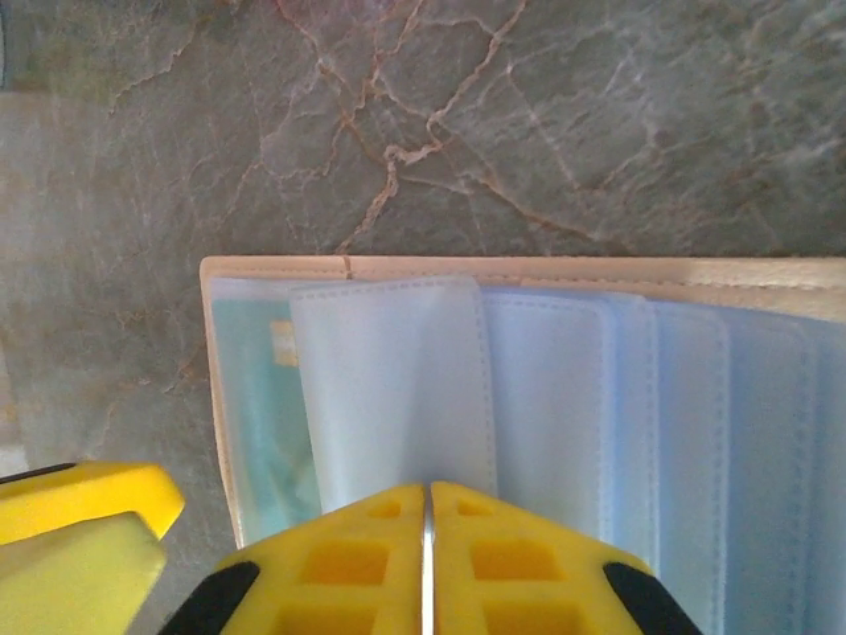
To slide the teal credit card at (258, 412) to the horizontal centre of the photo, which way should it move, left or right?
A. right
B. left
A
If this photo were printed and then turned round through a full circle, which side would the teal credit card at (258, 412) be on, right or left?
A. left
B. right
A
